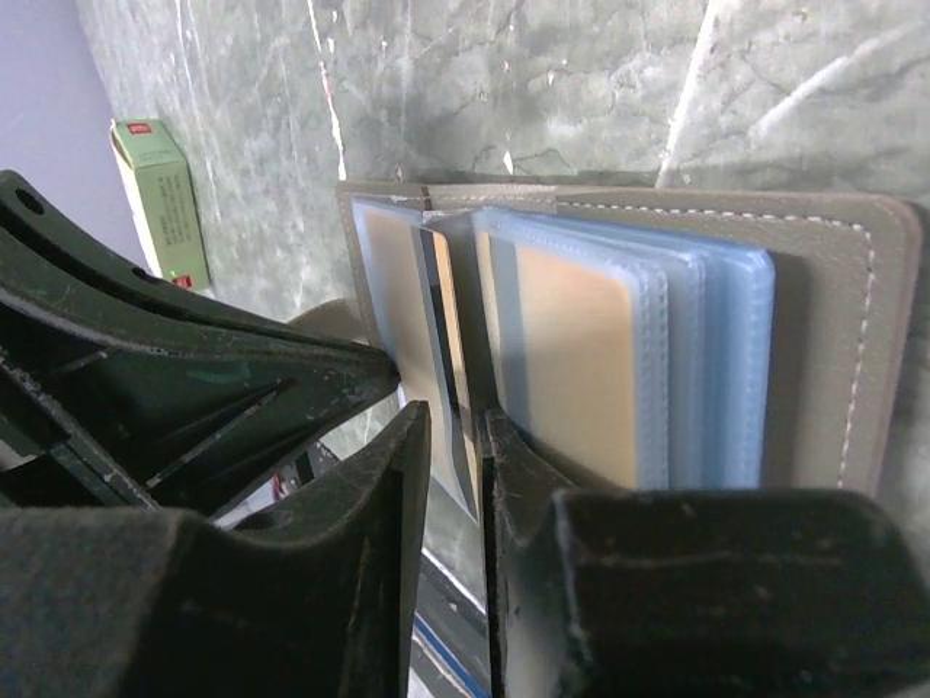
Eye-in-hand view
Prompt: Consider two claims. First: the pale blue translucent pocket near (720, 364) is farther from the lens than the thin orange-tan credit card near (454, 313). Second: the thin orange-tan credit card near (454, 313) is farther from the lens than the pale blue translucent pocket near (720, 364). Which one is correct, the second claim or the first claim? Return JSON.
Response: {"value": "the second claim"}

Prompt: A laser rangefinder at the camera fires one pulse that strikes both the thin orange-tan credit card near (454, 313) and the pale blue translucent pocket near (720, 364). Does the reflection off the thin orange-tan credit card near (454, 313) come back earlier? Return JSON.
Response: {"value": "no"}

Prompt: Which image direction, left or right, takes a centred tool toward the pale blue translucent pocket near (720, 364)? Return JSON.
Response: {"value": "right"}

